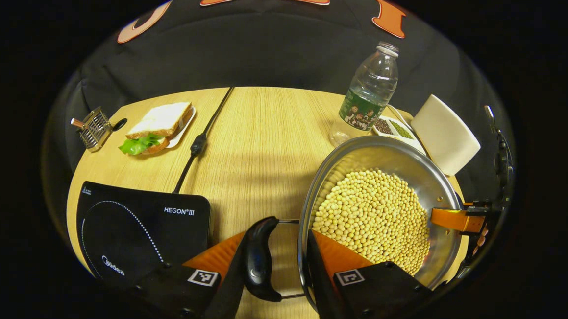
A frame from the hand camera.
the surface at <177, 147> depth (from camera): 0.190 m.
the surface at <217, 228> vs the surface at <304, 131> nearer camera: The surface at <217, 228>.
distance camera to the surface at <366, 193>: 0.175 m.
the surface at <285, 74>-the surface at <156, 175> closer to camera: The surface at <156, 175>.
